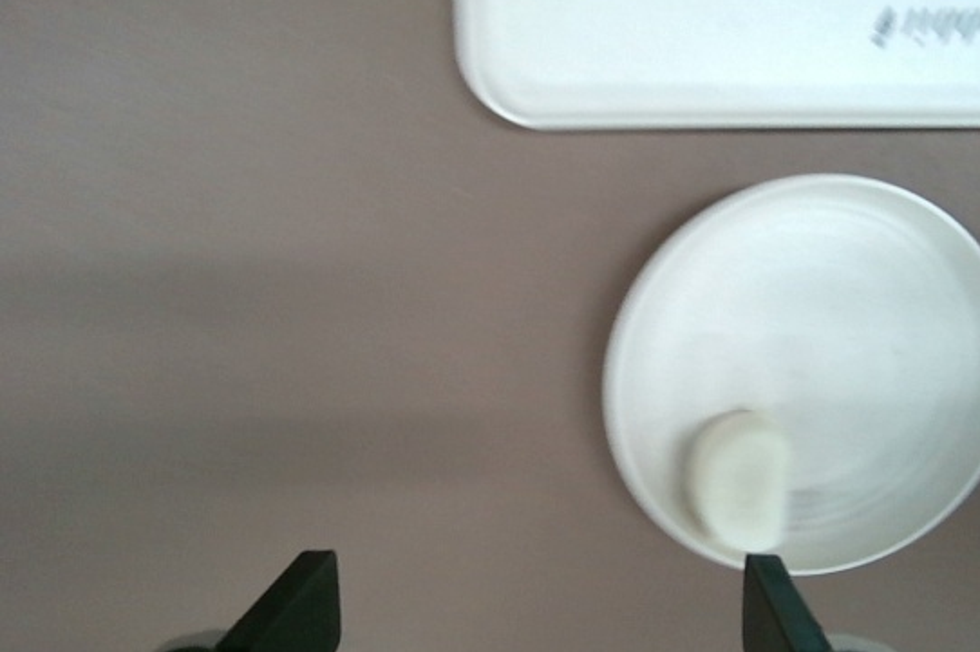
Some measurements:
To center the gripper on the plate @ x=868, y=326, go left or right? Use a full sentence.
To bring the tool in line with the plate @ x=868, y=326, nudge it right.
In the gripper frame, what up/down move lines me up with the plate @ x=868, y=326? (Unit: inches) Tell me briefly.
It's 1.9 in up.
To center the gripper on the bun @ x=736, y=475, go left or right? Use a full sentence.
To bring the tool in line with the bun @ x=736, y=475, nudge it right.
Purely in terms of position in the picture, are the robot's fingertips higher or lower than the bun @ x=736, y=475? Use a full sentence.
In the picture, the robot's fingertips appear lower than the bun @ x=736, y=475.
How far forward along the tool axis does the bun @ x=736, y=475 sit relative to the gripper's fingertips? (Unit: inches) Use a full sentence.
Projected onto the approach axis, the distance from the fingertips to the bun @ x=736, y=475 comes to 6.1 in.
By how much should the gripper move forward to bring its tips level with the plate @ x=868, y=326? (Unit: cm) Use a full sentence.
The along-axis distance from the fingertips to the plate @ x=868, y=326 works out to 18.6 cm.
